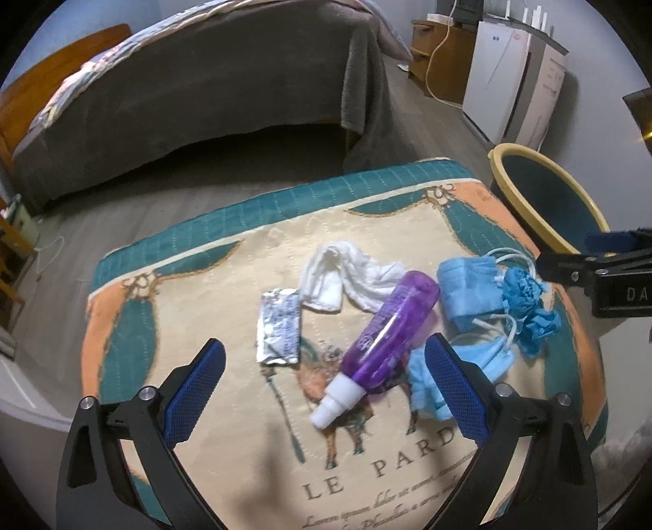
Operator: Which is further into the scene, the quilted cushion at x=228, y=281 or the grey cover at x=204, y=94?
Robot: The grey cover.
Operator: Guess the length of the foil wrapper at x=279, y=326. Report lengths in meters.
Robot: 0.058 m.
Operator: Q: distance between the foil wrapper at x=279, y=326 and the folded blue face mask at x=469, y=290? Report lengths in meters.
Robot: 0.139 m.
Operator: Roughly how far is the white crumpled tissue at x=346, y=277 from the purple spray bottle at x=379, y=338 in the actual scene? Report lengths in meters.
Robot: 0.059 m.
